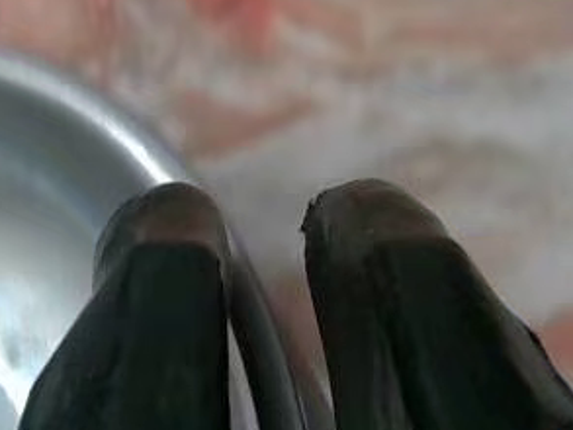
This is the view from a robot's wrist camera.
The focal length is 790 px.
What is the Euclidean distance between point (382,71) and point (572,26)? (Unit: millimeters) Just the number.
38
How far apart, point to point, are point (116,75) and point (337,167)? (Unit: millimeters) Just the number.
56
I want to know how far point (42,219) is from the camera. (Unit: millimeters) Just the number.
152
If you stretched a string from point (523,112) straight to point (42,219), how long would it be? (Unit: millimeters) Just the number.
97
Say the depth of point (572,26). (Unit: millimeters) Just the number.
163
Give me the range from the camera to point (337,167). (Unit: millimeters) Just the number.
160
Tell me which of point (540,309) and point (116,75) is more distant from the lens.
point (116,75)
